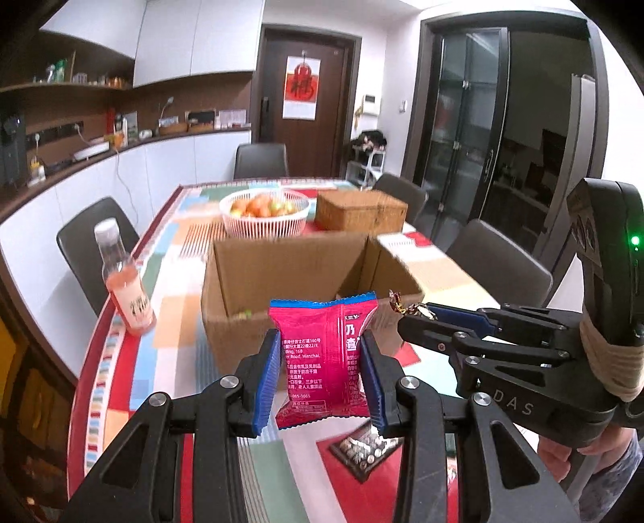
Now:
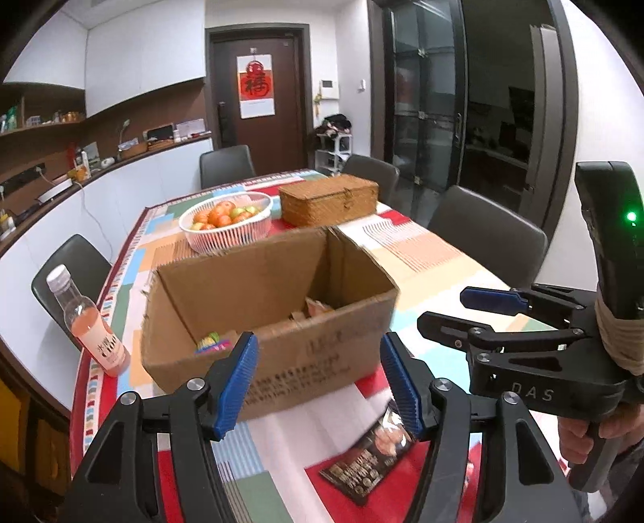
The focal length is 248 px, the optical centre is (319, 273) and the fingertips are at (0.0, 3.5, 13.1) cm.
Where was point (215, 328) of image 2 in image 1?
[251, 306]
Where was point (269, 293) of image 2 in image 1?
[306, 284]
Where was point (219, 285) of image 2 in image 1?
[267, 267]
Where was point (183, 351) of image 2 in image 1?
[223, 320]
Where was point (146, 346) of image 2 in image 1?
[206, 304]
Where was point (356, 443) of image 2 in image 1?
[366, 423]
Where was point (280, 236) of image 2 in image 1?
[324, 236]
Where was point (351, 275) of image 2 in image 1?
[381, 280]
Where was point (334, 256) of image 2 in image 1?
[368, 261]
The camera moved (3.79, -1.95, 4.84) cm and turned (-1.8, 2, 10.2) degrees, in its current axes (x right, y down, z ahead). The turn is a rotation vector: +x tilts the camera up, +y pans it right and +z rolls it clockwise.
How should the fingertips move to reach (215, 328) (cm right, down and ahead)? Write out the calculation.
Same point in image 1: (251, 306)
Lens distortion: too large to triangulate
Depth: about 33.5 cm
Right of the camera: about -15.1 cm
Down from the camera: about 8.0 cm
Offset = (right, down, depth) - fingertips = (-15.1, 8.0, 33.5) - (0.0, 3.5, 13.1) = (-15.1, 4.5, 20.4) cm
Between the fingers? no
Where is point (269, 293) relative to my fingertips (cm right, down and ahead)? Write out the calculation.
Same point in image 1: (306, 284)
Lens distortion: small
With the camera's turn undone = (306, 284) rotated by (1.8, -2, -10.2) degrees = (299, 279)
Disparity in x = 299 - 269 = 30 px
Pixels from centre = 299 - 319 = -20 px
Depth = (focal length * move right - pixels from centre * move ahead) / disparity = (248 * 3.79 - (-20) * 4.84) / 30 = (939.92 - (-96.8)) / 30 = 1036.72 / 30 = 34.6 cm
Right of the camera = (x - centre x) * depth / focal length = (269 - 319) * 34.6 / 248 = -7.0 cm
Down from the camera = (y - centre y) * depth / focal length = (293 - 273) * 34.6 / 248 = 2.8 cm
Offset = (right, down, depth) - fingertips = (-7.0, 2.8, 34.6) - (0.0, 3.5, 13.1) = (-7.0, -0.7, 21.5) cm
Between the fingers? no
